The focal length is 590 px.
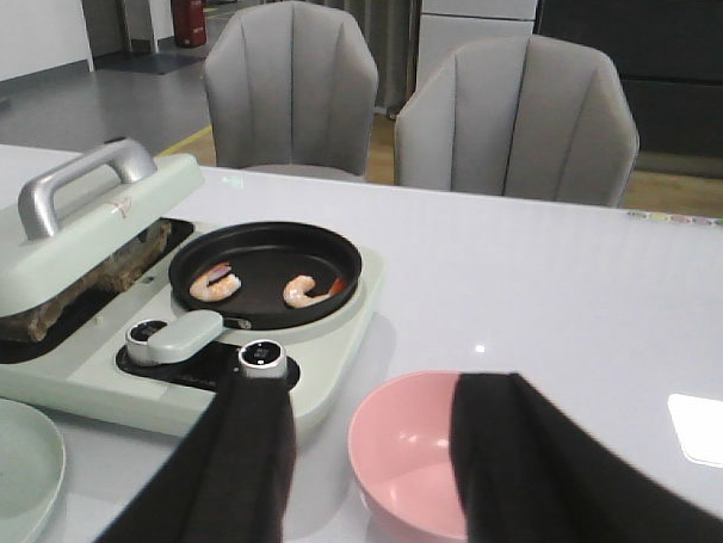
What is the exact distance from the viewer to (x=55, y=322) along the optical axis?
452mm

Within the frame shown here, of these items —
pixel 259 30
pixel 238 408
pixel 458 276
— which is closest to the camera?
pixel 238 408

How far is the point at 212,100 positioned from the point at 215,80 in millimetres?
56

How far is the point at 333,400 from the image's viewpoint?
40.9 centimetres

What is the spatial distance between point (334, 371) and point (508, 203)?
20.13 inches

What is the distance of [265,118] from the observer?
1742 mm

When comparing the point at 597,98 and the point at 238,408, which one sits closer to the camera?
the point at 238,408

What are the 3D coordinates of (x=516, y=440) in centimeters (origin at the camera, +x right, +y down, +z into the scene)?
(2.3, 2.5, 8.9)

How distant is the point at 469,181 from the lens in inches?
51.26

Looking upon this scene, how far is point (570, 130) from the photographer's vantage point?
1199 mm

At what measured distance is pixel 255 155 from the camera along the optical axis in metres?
1.779

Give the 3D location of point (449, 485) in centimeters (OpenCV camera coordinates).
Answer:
(5.4, 13.2, 36.9)

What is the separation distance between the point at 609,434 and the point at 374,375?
0.615ft

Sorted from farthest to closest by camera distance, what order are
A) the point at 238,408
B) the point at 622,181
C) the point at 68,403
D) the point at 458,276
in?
the point at 622,181 → the point at 458,276 → the point at 68,403 → the point at 238,408

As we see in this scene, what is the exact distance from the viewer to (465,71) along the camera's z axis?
48.98 inches

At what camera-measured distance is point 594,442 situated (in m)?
0.083

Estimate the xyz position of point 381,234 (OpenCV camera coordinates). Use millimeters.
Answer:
(25, -47, 738)

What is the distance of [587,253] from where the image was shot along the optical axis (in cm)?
71.2

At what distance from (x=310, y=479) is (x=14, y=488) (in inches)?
7.49

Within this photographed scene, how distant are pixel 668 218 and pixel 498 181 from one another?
20.68 inches

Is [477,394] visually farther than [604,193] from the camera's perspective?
No

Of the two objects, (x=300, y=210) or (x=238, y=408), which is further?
(x=300, y=210)

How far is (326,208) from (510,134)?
63.3 centimetres
